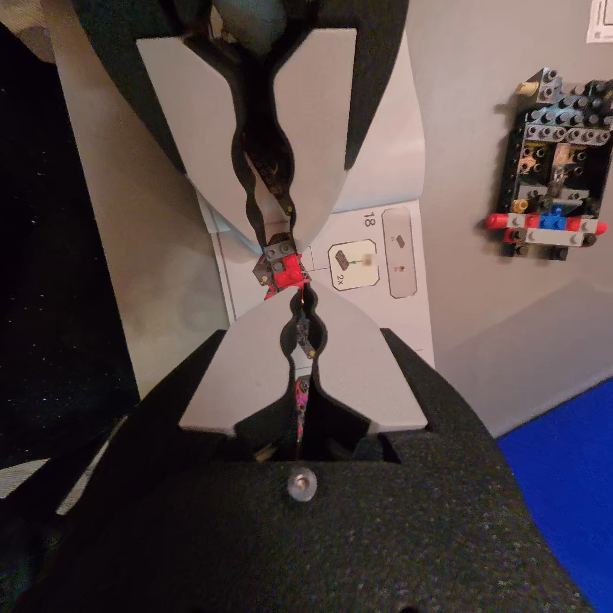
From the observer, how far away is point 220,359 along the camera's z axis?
8.3 cm

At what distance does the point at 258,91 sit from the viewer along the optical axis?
0.422 ft

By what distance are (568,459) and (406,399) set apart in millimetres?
149

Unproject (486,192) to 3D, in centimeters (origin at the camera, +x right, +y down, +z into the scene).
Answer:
(10.9, -6.9, 15.5)

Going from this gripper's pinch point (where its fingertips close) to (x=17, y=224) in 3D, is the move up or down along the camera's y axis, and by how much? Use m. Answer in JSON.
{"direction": "up", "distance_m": 0.040}

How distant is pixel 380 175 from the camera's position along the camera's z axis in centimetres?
15.0

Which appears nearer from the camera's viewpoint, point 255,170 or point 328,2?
point 328,2

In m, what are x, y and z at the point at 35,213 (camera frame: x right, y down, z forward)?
(-0.166, -0.057, 0.157)

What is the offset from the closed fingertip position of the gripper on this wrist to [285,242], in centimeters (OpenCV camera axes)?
(-1.0, -2.7, 0.1)

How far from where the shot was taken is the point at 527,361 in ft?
0.561

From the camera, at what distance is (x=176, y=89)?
86 millimetres

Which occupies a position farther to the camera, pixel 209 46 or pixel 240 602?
pixel 209 46

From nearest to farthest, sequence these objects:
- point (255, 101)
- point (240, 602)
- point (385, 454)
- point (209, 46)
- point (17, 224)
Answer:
point (240, 602), point (385, 454), point (209, 46), point (255, 101), point (17, 224)

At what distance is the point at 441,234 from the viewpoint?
0.159 m

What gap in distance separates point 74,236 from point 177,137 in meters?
0.127

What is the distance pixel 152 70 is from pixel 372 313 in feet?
0.482

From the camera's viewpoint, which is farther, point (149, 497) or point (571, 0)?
point (571, 0)

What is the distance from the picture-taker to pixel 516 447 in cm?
16.3

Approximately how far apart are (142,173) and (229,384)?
0.488ft

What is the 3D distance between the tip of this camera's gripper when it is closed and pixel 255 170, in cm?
7.3

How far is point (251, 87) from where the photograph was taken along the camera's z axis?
12.7cm

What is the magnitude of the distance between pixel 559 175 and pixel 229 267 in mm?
199

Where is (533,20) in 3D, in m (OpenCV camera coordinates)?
(0.125, -0.157, 0.141)

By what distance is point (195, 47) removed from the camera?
3.14 inches

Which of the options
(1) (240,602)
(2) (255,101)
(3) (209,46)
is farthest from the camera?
(2) (255,101)

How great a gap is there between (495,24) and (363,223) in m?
0.127

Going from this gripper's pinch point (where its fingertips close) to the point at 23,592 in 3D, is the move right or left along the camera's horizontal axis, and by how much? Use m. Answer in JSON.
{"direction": "left", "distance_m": 0.245}
